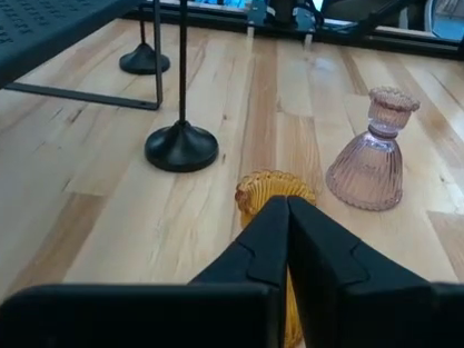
To bring the tool in line with the tall thin black holder at (181,146), nudge it left.
The approach-axis offset between the TCP and the tall thin black holder at (181,146) is 219 millimeters.
